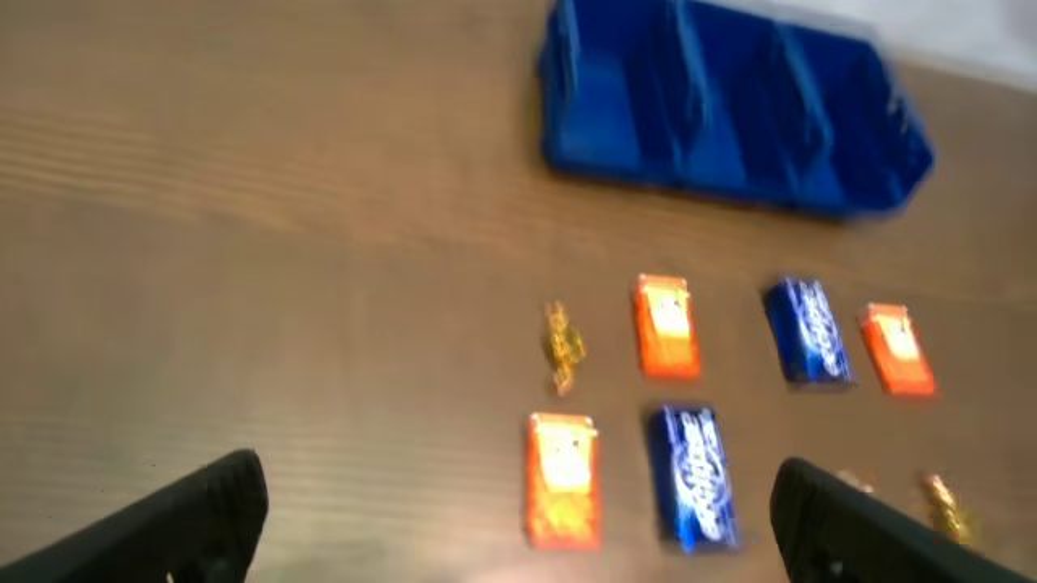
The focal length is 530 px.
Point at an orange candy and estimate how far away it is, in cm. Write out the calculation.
Location: (898, 357)
Endpoints: (877, 305), (913, 394)
Apparent span = √((913 − 877)² + (394 − 305)²) = 96 px
True span ≈ 7.3 cm
Distance from the camera = focal length × true span / apparent span = 530 × 7.3 / 96 = 40.3 cm
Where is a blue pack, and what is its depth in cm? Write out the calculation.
Location: (689, 460)
Endpoints: (682, 407), (702, 549)
Apparent span = √((702 − 682)² + (549 − 407)²) = 143 px
True span ≈ 7.7 cm
Distance from the camera = focal length × true span / apparent span = 530 × 7.7 / 143 = 28.5 cm
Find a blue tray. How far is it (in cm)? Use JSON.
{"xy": [733, 104], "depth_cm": 47.8}
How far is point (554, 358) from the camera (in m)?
0.330
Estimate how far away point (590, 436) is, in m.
0.311
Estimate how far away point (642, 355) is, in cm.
34.6
